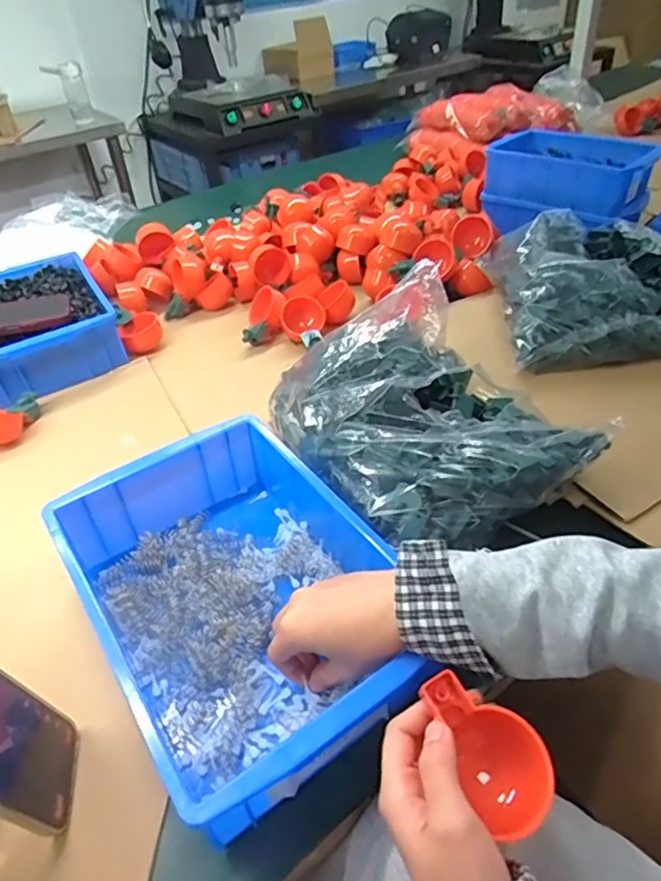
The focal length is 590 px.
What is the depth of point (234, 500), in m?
0.42
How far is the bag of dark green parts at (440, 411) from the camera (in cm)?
56.3
